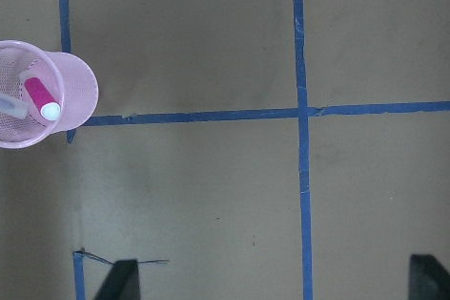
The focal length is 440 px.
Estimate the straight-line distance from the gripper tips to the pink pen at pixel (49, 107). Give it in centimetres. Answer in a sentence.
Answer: It measures 25.9 cm.
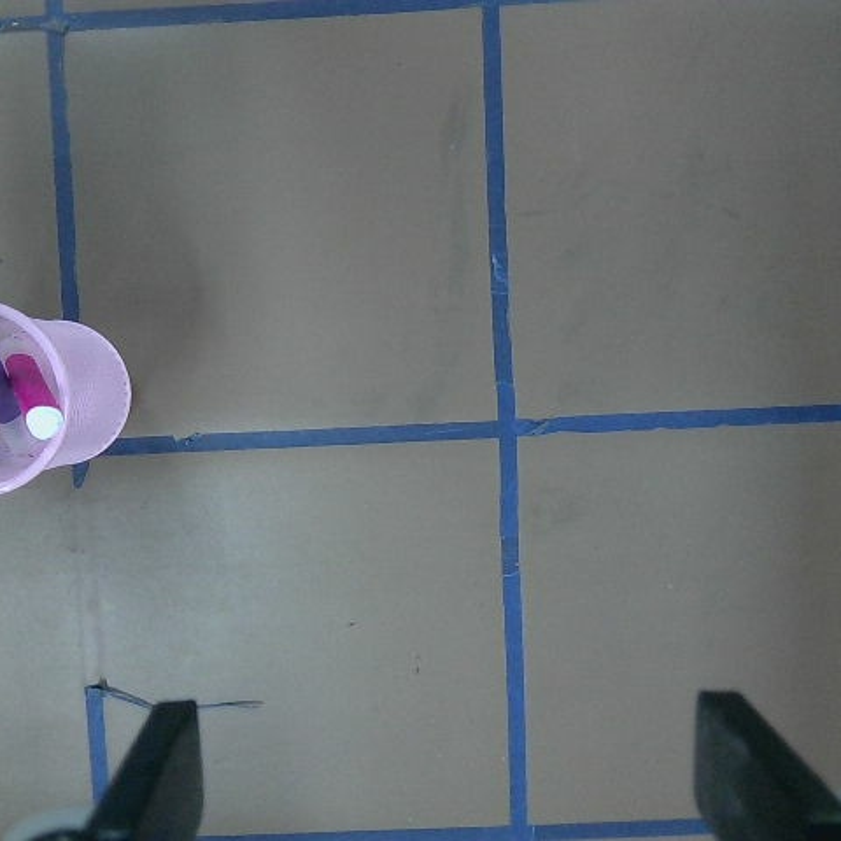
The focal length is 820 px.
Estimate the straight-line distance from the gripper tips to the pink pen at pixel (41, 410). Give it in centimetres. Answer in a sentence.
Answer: It measures 26.1 cm.
